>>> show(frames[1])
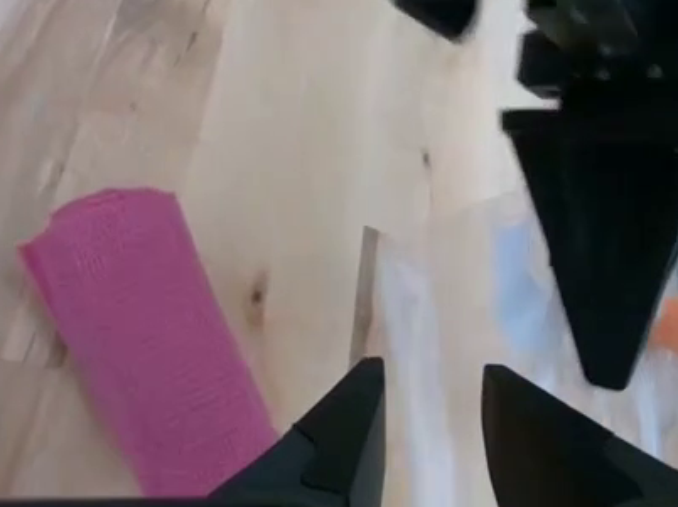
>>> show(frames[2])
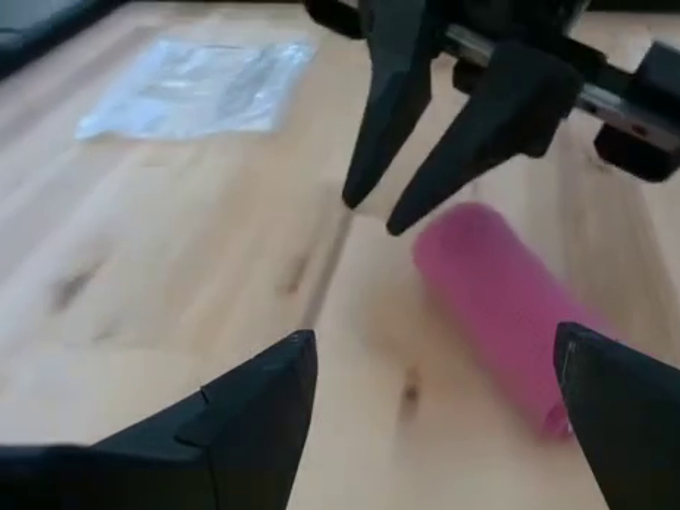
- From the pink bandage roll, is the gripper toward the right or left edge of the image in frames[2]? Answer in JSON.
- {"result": "left"}
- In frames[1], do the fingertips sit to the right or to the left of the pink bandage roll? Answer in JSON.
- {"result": "right"}
